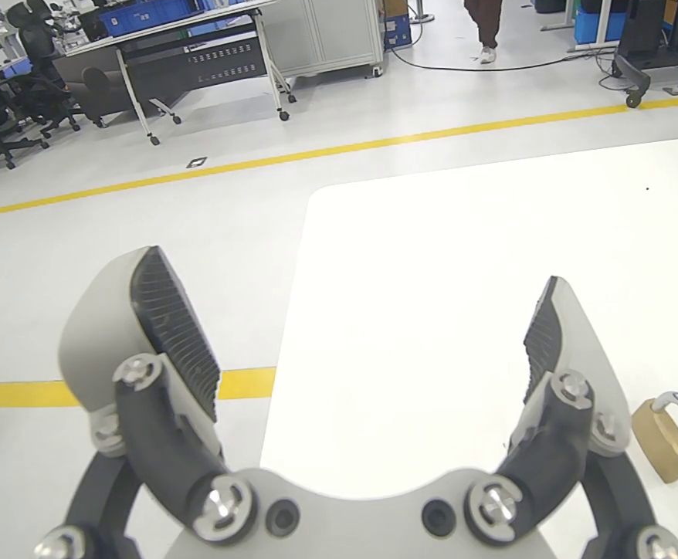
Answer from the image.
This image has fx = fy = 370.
From where this photo was taken, how far away is point column 632, row 156 (metres)? Format: JSON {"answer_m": 0.43}
What's the z-distance of the padlock @ column 669, row 437 from the camera (metres)? Format: JSON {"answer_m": 0.21}
What's the distance to point column 199, row 274 from the camera position (metres)? Format: JSON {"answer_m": 1.57}
Judge whether point column 466, row 31 lies more than 2.2 m away from the camera. Format: JSON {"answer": true}
Give me the range from the camera to point column 661, row 114. (in metres) Format: JSON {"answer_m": 1.63}
Which one is closer to the lens, point column 271, row 256 or point column 235, row 122, in this image? Format: JSON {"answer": "point column 271, row 256"}
how far is it point column 199, row 274 to the padlock @ column 669, row 437
(in metres) Format: JSON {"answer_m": 1.58}
Distance of point column 53, row 452 from camera < 0.65 m? Format: JSON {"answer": false}
